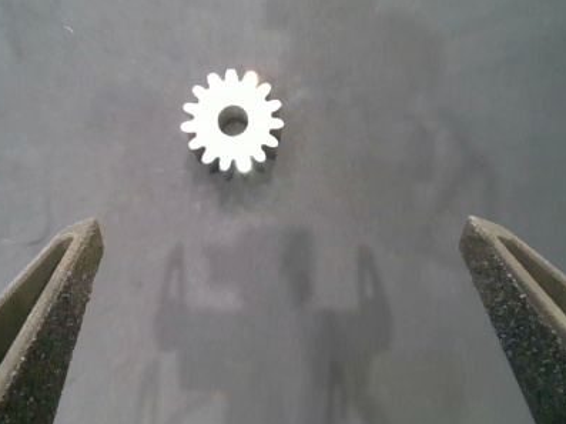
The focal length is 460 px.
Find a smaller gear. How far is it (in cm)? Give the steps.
Location: (234, 124)
Edges: (203, 87), (266, 157)
Size in the image = sqrt((266 - 203)**2 + (157 - 87)**2) = 94 px
Physical size ~ 4.6 cm
Depth = focal length * physical size / size in the image = 460 * 4.6 / 94 = 22.5 cm
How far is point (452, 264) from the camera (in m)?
0.258
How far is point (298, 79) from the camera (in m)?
0.256
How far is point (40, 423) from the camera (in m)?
0.088
